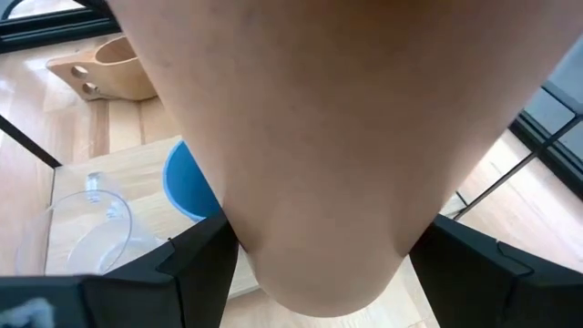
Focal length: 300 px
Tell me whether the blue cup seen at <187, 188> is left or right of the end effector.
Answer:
Left
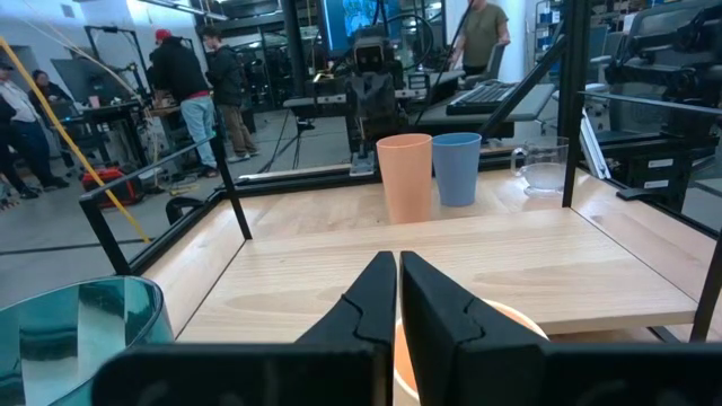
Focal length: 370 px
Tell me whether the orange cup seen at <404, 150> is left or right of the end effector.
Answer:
Right
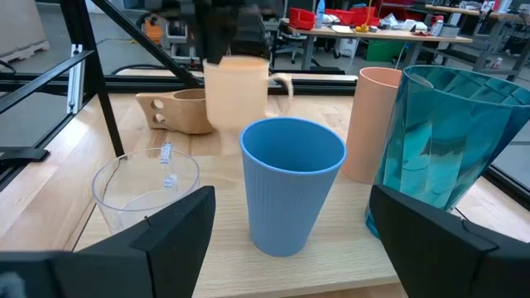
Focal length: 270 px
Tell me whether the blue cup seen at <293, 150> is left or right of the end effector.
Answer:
Right
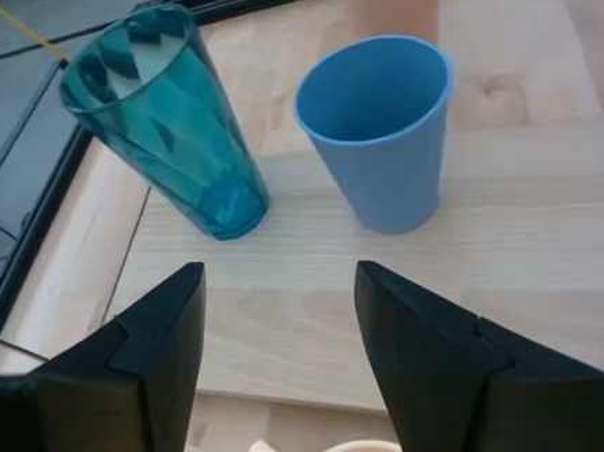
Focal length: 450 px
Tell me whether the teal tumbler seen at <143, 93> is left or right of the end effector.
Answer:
Left
